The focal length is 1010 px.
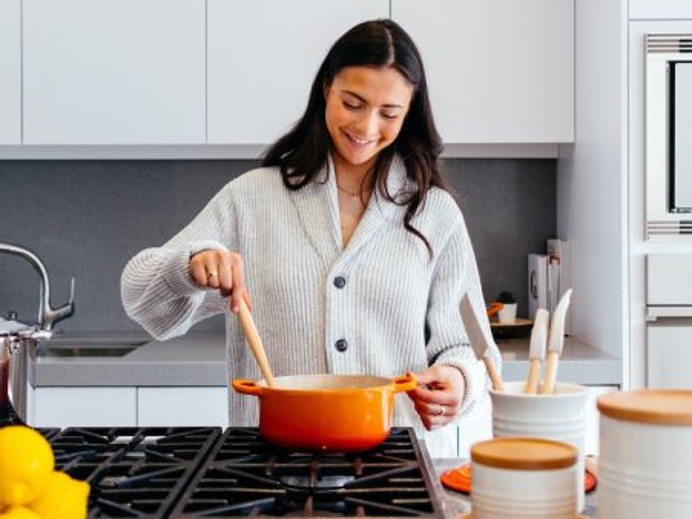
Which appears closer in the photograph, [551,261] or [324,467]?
[324,467]

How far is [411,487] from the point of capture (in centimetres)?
102

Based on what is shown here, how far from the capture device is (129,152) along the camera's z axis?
2.95 meters

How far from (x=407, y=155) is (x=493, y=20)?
3.66 feet

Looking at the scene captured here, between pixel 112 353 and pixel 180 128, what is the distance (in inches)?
25.3

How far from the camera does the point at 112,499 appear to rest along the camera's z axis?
98cm

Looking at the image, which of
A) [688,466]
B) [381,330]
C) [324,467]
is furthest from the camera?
[381,330]

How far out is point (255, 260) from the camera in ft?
5.57

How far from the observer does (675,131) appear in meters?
2.35

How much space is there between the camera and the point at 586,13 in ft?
8.59

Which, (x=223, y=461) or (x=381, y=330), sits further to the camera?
(x=381, y=330)

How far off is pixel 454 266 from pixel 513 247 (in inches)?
56.0

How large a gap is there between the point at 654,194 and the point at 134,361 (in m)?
1.29

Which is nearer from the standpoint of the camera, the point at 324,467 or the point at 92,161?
the point at 324,467

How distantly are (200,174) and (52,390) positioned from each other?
924mm

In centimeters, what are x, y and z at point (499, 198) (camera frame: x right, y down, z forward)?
(47, -19, 309)

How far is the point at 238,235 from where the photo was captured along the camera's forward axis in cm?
172

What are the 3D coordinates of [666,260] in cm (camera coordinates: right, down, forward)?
(75, 0, 235)

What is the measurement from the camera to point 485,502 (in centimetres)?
75

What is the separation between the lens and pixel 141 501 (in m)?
0.96

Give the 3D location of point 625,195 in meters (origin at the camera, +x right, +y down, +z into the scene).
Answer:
(0.66, -0.15, 2.37)

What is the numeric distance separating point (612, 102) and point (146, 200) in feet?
4.69

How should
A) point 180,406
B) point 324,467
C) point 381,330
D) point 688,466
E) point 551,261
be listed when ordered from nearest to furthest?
point 688,466 < point 324,467 < point 381,330 < point 180,406 < point 551,261
